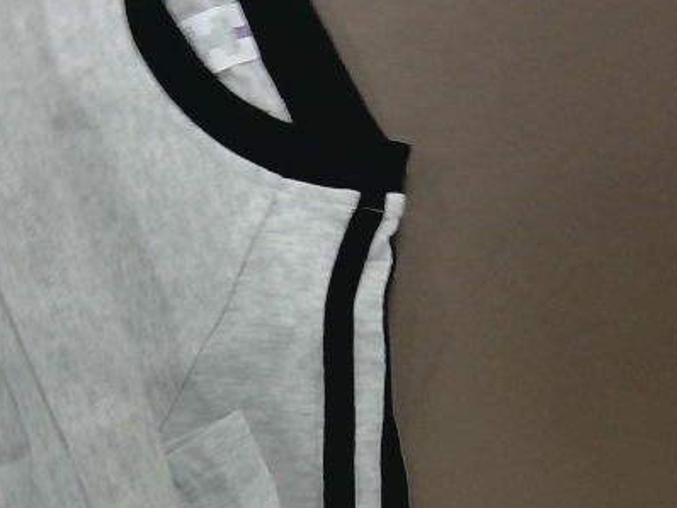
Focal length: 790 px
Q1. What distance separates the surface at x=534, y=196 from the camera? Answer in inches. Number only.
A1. 12.1

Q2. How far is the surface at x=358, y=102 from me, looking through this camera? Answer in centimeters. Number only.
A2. 31.3

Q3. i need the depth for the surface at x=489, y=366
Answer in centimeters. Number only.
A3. 29.4

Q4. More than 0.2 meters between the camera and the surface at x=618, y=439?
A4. yes

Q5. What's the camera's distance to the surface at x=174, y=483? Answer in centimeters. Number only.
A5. 28.3

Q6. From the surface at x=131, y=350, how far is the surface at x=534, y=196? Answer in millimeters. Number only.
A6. 165

